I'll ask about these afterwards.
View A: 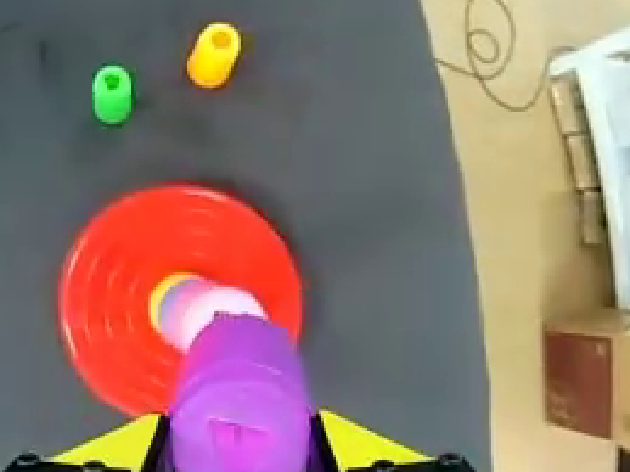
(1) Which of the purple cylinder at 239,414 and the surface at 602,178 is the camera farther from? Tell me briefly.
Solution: The surface at 602,178 lies farther out.
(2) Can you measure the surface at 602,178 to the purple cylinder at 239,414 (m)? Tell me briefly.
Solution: Roughly 1.67 metres in a straight line.
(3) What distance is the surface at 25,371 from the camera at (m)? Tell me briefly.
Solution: Close to 0.32 metres.
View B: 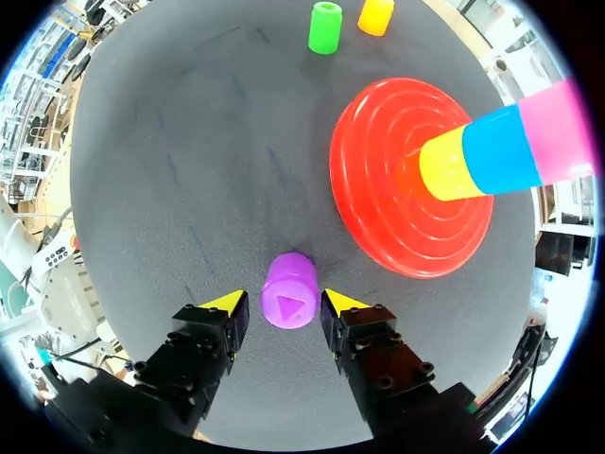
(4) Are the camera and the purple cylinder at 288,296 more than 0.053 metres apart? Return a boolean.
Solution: true
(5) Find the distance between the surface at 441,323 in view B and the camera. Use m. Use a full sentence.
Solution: The camera is 0.15 metres from the surface at 441,323 in view B.
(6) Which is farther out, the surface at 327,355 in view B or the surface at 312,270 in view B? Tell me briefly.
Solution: Looks like the surface at 327,355 in view B.
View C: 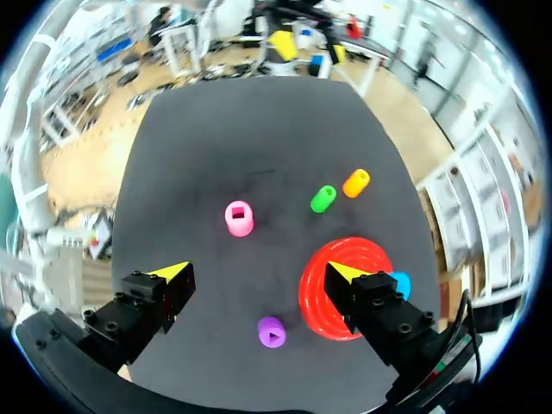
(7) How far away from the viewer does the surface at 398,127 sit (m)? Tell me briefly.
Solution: 1.51 metres.
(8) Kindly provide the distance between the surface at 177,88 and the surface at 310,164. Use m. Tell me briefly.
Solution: They're about 0.48 metres apart.
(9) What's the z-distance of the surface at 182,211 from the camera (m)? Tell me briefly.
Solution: Roughly 0.29 metres.
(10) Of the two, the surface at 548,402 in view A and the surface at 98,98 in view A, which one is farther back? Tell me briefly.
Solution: The surface at 548,402 in view A, by depth.
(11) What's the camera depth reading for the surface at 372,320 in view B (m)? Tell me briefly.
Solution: That's 0.07 metres.
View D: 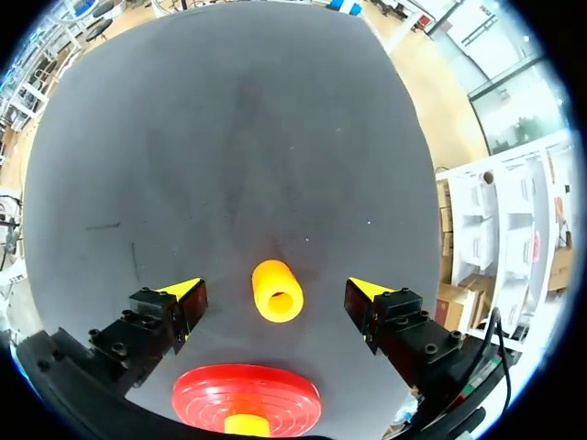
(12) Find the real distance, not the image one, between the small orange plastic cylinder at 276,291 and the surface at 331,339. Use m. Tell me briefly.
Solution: Straight line: 0.10 metres.
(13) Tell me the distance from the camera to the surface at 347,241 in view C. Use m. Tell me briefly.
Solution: 0.26 metres or so.
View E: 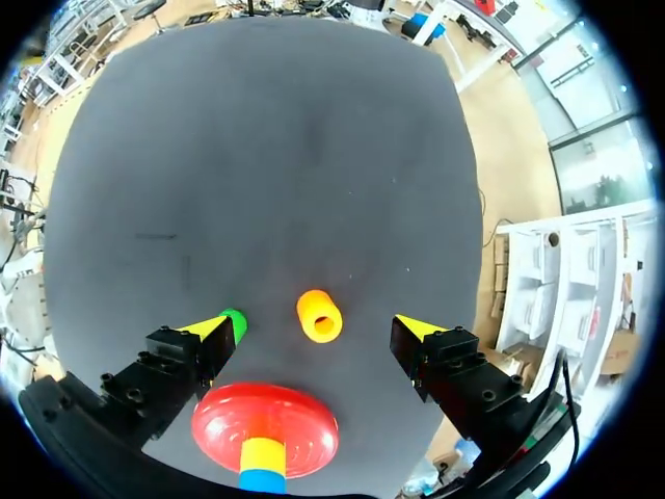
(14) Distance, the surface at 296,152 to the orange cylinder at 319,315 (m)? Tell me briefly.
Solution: Straight line: 0.15 metres.
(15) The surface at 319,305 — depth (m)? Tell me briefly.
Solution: 0.15 metres, roughly.
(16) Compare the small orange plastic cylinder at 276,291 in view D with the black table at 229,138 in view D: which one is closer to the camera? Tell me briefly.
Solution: Looks like the small orange plastic cylinder.
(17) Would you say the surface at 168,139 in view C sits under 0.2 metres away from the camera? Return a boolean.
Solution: false
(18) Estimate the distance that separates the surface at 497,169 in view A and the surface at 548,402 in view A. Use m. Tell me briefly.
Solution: Approximately 0.72 metres.
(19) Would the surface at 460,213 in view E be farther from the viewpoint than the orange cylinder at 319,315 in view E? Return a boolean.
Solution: true
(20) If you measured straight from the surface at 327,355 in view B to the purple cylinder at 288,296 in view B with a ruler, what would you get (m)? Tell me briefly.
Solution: They're about 0.11 metres apart.
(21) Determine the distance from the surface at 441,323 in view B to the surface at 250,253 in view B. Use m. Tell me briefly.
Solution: Looks like 0.21 metres.
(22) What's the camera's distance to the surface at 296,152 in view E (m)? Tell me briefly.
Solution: I'd say 0.19 metres.
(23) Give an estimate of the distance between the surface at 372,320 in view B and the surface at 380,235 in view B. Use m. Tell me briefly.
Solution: Roughly 0.07 metres in a straight line.
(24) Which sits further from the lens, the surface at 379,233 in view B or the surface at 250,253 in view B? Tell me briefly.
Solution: The surface at 250,253 in view B, by depth.
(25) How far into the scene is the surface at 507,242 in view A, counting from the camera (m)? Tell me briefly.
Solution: That's 1.38 metres.
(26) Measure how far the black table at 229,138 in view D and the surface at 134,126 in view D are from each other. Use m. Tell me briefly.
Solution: I get 0.11 metres.
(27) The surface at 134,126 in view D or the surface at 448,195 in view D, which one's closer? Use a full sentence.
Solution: The surface at 134,126 in view D is nearer the lens.
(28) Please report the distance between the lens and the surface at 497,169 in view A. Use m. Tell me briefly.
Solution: 1.39 metres.
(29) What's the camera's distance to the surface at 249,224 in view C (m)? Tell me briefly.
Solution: It's 0.26 metres away.
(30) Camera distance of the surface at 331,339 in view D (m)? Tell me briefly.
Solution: Roughly 0.15 metres from the viewpoint.
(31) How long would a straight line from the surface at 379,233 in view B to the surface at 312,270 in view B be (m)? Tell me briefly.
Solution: That's roughly 0.05 metres.
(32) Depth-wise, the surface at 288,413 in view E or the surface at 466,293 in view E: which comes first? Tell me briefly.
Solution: That would be the surface at 288,413 in view E.
